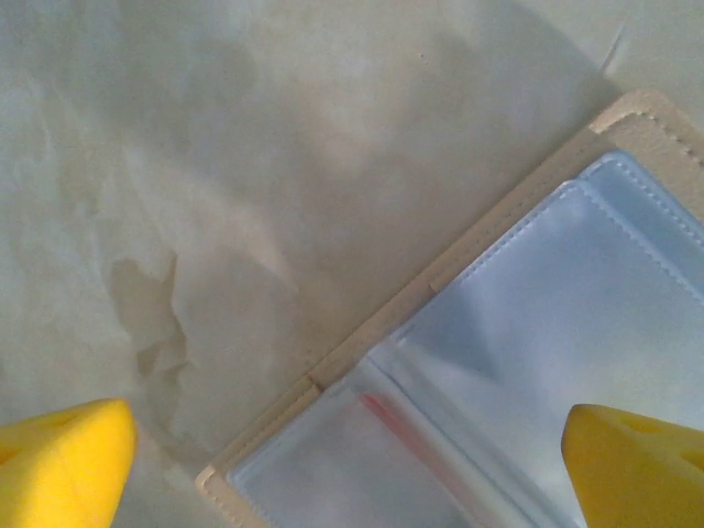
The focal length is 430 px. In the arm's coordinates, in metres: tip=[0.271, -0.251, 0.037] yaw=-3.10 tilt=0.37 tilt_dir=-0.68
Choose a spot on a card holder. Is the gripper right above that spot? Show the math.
Card holder: pixel (580, 308)
Where the gripper would land: (371, 379)
Error right in the picture ≈ 0.047 m
Error up in the picture ≈ 0.025 m
Picture right, in the arm's axes = (cos(yaw), sin(yaw)) = (cos(-3.10), sin(-3.10)) = (-0.999, -0.042)
Picture up, in the arm's axes = (-sin(yaw), cos(yaw)) = (0.042, -0.999)
Move = error right × picture right + error up × picture up = 0.047 × (-0.999, -0.042) + 0.025 × (0.042, -0.999) = (-0.046, -0.027) m
Target = tip + move = (0.271, -0.251) + (-0.046, -0.027) = (0.225, -0.278) m
Distance to move = √((-0.046)² + (-0.027)²) = 0.053 m
Lined up (within 0.02 m)? 0.053 ≥ 0.02, so no
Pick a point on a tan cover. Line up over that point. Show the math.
Tan cover: pixel (641, 125)
Where the gripper would land: (371, 379)
Error right in the picture ≈ 0.055 m
Error up in the picture ≈ 0.064 m
Picture right, in the arm's axes = (cos(yaw), sin(yaw)) = (cos(-3.10), sin(-3.10)) = (-0.999, -0.042)
Picture up, in the arm's axes = (-sin(yaw), cos(yaw)) = (0.042, -0.999)
Move = error right × picture right + error up × picture up = 0.055 × (-0.999, -0.042) + 0.064 × (0.042, -0.999) = (-0.052, -0.066) m
Target = tip + move = (0.271, -0.251) + (-0.052, -0.066) = (0.219, -0.317) m
Distance to move = √((-0.052)² + (-0.066)²) = 0.084 m
Lined up before the move (within 0.02 m)? 0.084 ≥ 0.02, so no
